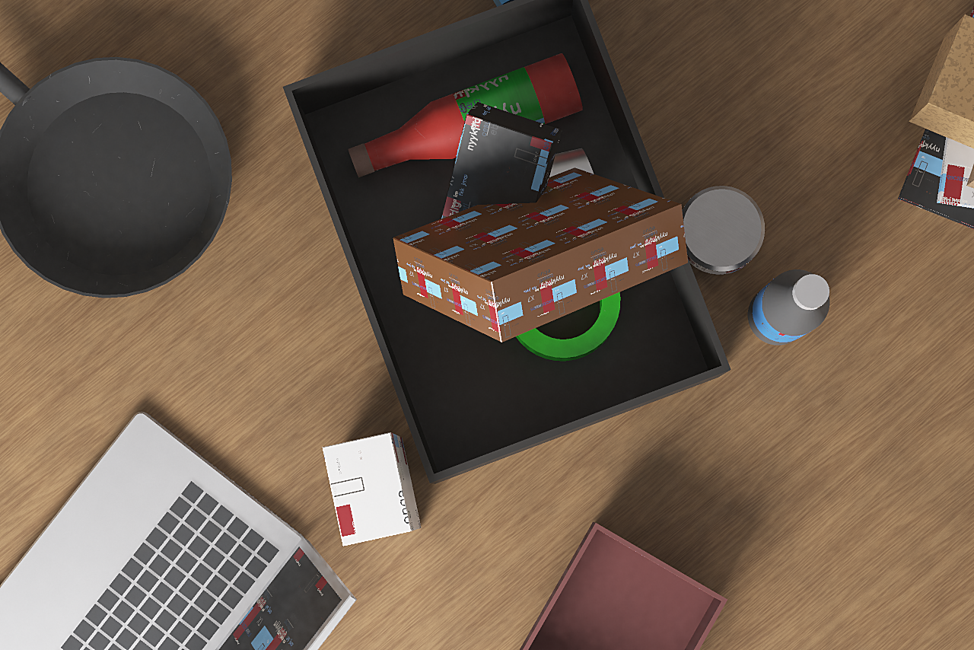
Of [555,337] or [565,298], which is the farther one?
[555,337]

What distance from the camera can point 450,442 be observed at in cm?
194.3

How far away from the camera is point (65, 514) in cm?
193.5

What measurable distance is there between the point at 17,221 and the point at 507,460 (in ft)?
1.778

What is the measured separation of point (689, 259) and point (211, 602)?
0.579m

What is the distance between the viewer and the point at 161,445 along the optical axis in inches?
76.34

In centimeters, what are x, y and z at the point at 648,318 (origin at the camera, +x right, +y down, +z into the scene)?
(16.1, -0.6, 195.1)

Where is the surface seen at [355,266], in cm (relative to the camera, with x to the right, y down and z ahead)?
(-12.3, -5.5, 184.2)

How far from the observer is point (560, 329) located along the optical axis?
195.1 cm

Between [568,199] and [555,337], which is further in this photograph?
[555,337]

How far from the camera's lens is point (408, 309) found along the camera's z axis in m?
1.956

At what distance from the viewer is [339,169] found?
1969 mm

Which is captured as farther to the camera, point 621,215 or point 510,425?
point 510,425

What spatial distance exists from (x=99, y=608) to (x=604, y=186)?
2.115 ft

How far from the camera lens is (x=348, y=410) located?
1.951 metres

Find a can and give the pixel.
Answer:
[722, 229]

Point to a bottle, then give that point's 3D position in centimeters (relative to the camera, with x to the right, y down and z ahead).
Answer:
(445, 116), at (-4.0, -20.4, 191.2)

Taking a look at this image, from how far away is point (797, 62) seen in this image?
6.476 ft

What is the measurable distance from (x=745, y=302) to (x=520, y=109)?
0.296 metres
